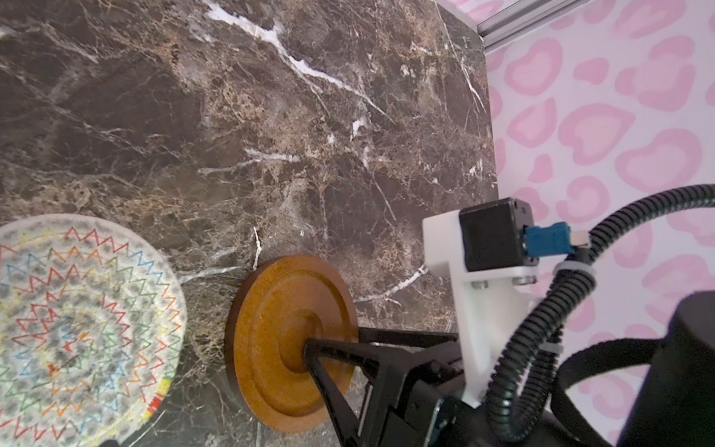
The distance from the camera to the point at [359, 300] is 29.3 centimeters.
The distance between the lens and the point at [645, 25] is 52.2 centimeters.
The scene depth at the point at [428, 357] is 18.8 centimeters.
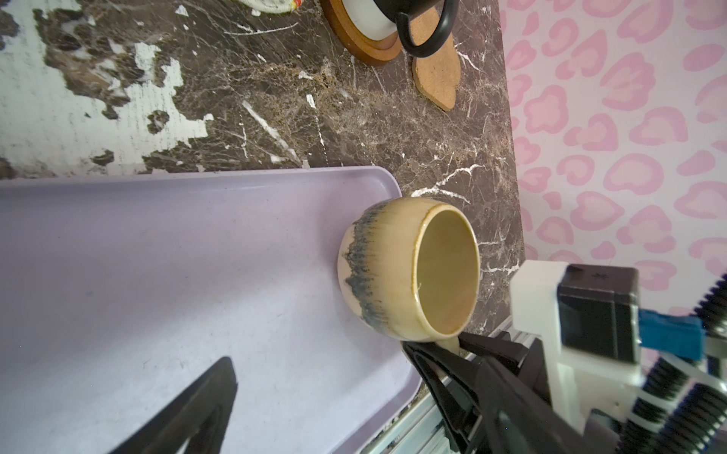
The distance from the camera to the point at [262, 108] is 19.0 centimeters.
The distance between the lens and the point at [264, 319] is 18.0 centimeters.
The scene depth at the point at [59, 240] is 12.0 centimeters.
